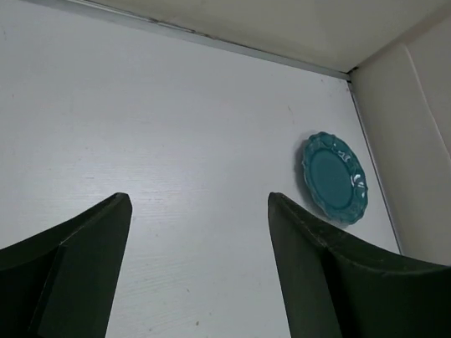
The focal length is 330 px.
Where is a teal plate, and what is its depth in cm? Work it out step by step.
Pixel: (335, 176)
Endpoints: (313, 135), (356, 221)
Apparent size = sqrt((356 - 313)**2 + (221 - 135)**2) = 96 px
Physical size ~ 20.6 cm
Distance = focal length * physical size / apparent size = 330 * 20.6 / 96 = 70.8 cm
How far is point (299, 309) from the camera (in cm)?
9.8
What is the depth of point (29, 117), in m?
0.423
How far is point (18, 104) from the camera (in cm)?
42.2
